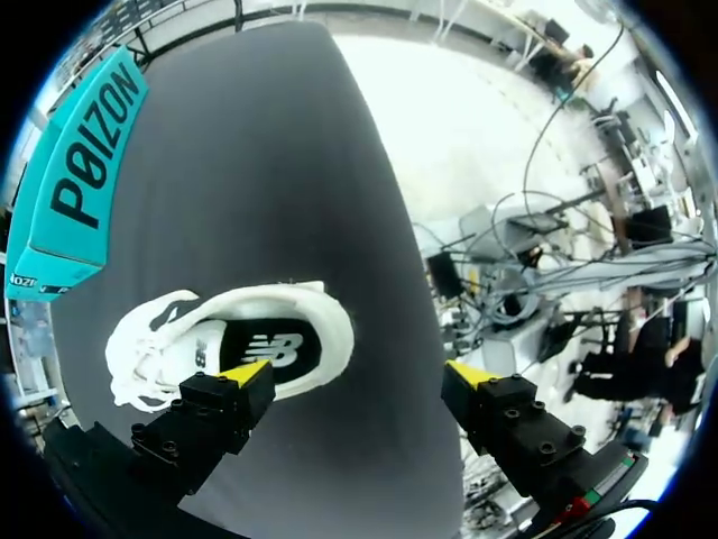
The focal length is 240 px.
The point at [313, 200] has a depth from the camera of 24.9 cm.
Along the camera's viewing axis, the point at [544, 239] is 84.0 cm out.
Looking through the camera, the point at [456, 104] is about 132.0 cm away.
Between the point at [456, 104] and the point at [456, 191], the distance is 83.3 cm.
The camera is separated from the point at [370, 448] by 22.5 cm.
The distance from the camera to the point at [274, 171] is 24.5 cm.
